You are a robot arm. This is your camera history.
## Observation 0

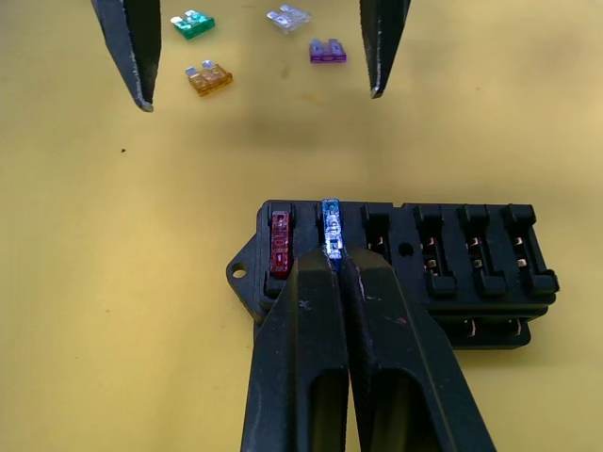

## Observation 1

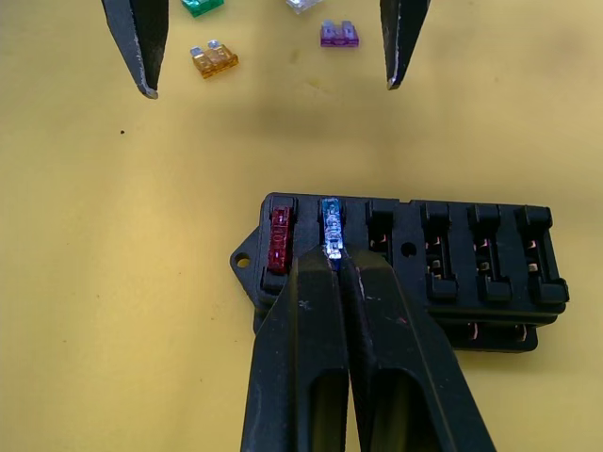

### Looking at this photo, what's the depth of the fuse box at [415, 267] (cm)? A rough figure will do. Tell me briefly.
11 cm.

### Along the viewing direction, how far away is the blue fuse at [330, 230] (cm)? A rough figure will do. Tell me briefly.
11 cm.

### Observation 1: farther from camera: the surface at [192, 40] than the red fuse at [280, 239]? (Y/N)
Y.

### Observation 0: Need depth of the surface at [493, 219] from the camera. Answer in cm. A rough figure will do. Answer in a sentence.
It's about 12 cm away.

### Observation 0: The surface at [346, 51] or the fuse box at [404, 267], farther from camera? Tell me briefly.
Probably the surface at [346, 51].

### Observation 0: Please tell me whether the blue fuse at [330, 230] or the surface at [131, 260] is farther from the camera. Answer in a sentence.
It's the surface at [131, 260].

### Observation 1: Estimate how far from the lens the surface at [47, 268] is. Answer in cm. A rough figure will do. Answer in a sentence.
The surface at [47, 268] sits about 13 cm away.

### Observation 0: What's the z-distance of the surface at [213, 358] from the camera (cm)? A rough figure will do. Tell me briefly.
About 12 cm.

